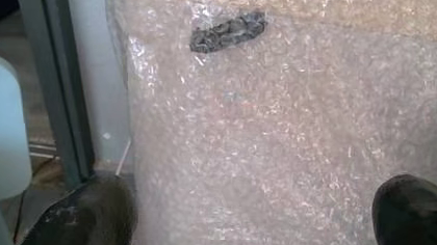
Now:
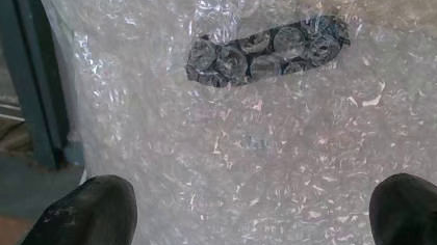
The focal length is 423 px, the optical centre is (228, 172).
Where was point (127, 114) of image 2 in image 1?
[158, 78]
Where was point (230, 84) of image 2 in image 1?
[212, 51]
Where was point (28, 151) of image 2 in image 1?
[60, 182]
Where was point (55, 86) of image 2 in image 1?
[84, 122]
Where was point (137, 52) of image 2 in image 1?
[163, 41]
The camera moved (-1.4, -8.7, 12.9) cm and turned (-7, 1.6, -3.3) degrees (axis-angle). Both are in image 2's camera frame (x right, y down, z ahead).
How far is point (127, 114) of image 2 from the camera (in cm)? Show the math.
In image 1: (158, 78)
Lens distortion: small
Without the rotation = (158, 78) rotated by (7, -1.6, 3.3) degrees = (150, 17)
Disparity in y = 17 - 114 = -97 px
Pixels from centre = 17 - 172 = -155 px
Depth = (focal length × move down - pixels from centre × move ahead) / disparity = (423 × (-8.7) - (-155) × 12.9) / (-97) = (-3680.1 - (-1999.5)) / (-97) = -1680.6 / (-97) = 17.3 cm
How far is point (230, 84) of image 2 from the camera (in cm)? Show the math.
In image 1: (212, 51)
Lens distortion: small
Without the rotation = (212, 51) rotated by (7, -1.6, 3.3) degrees = (208, -9)
Disparity in y = -9 - 84 = -93 px
Pixels from centre = -9 - 172 = -181 px
Depth = (focal length × move down - pixels from centre × move ahead) / disparity = (423 × (-8.7) - (-181) × 12.9) / (-93) = (-3680.1 - (-2334.9)) / (-93) = -1345.2 / (-93) = 14.5 cm
